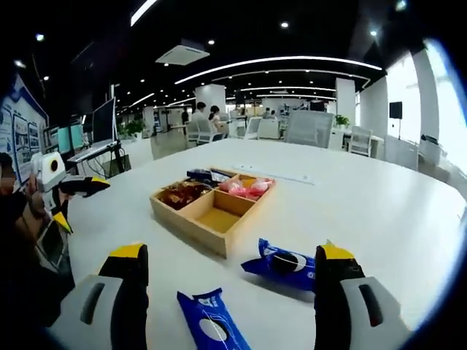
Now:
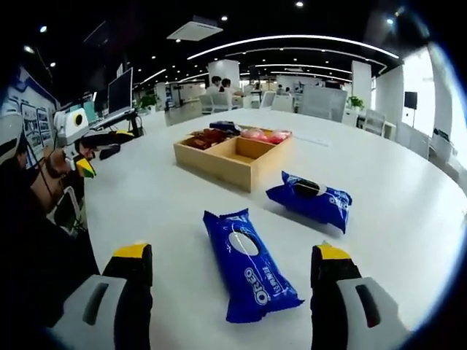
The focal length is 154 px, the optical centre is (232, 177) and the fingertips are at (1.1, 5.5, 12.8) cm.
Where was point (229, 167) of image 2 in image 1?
[204, 233]
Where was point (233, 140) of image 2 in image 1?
[210, 194]
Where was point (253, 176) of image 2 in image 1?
[229, 245]
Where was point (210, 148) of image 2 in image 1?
[185, 207]
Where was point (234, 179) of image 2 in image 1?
[210, 244]
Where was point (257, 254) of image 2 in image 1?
[226, 339]
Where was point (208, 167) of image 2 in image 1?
[183, 227]
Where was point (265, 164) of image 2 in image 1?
[243, 227]
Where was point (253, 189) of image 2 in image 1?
[229, 256]
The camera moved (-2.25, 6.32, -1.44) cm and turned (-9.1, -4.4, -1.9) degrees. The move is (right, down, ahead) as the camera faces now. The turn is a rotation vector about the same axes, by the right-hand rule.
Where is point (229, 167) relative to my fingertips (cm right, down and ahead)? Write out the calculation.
In image 1: (204, 233)
Lens distortion: too large to triangulate
Depth ≈ 23.9 cm
Right of the camera = (x - centre x) * depth / focal length = (229 - 232) * 23.9 / 154 = -0.5 cm
Down from the camera = (y - centre y) * depth / focal length = (167 - 177) * 23.9 / 154 = -1.6 cm
Offset = (right, down, depth) - fingertips = (-0.5, -1.6, 23.9) - (1.1, 5.5, 12.8) = (-1.6, -7.1, 11.1) cm
Is that point where the fingertips would close? no
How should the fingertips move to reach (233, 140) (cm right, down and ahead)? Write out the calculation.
In image 1: (210, 194)
Lens distortion: small
Without the rotation = (210, 194) rotated by (9.1, 4.4, 1.9) degrees = (222, 169)
Shift in y = 169 - 140 = 29 px
Pixels from centre = 169 - 177 = -8 px
Depth = (focal length * move down - pixels from centre * move ahead) / shift = (154 * 6.32 - (-8) * (-1.44)) / 29 = (973.28 - 11.52) / 29 = 961.76 / 29 = 33.2 cm
Right of the camera ≈ 0.4 cm
Down from the camera ≈ -8.3 cm
Offset = (right, down, depth) - fingertips = (0.4, -8.3, 33.2) - (1.1, 5.5, 12.8) = (-0.7, -13.8, 20.4) cm
Is that point where the fingertips would close? no
